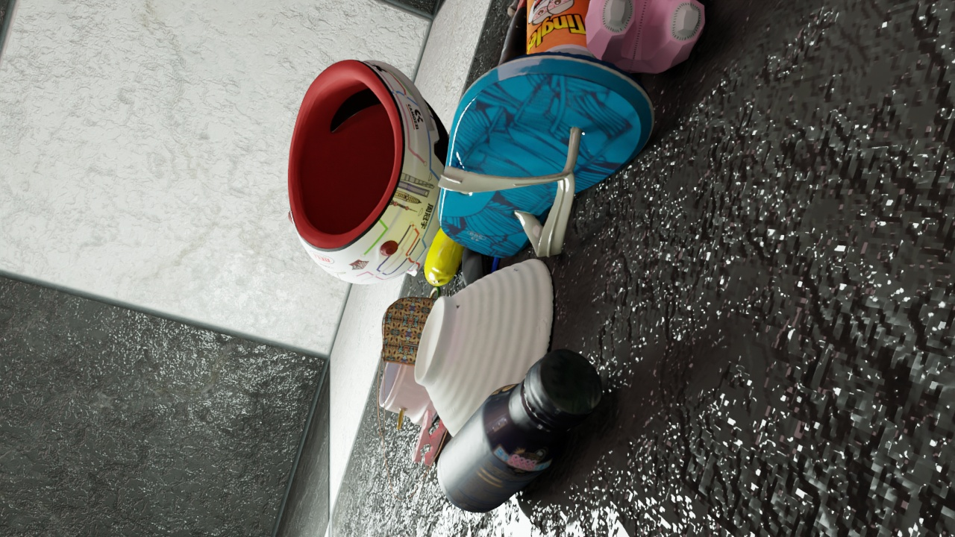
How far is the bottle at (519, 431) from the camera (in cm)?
42.7
